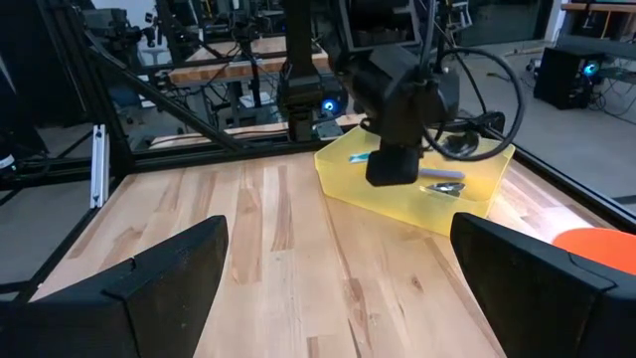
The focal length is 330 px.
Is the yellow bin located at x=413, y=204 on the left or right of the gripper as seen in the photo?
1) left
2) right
2) right
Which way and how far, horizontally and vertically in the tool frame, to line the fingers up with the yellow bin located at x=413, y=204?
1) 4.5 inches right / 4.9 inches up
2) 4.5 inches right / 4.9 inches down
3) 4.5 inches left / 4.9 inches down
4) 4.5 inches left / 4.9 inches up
2) 4.5 inches right / 4.9 inches down
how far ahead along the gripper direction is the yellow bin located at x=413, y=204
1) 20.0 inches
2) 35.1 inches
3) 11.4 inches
3) 11.4 inches
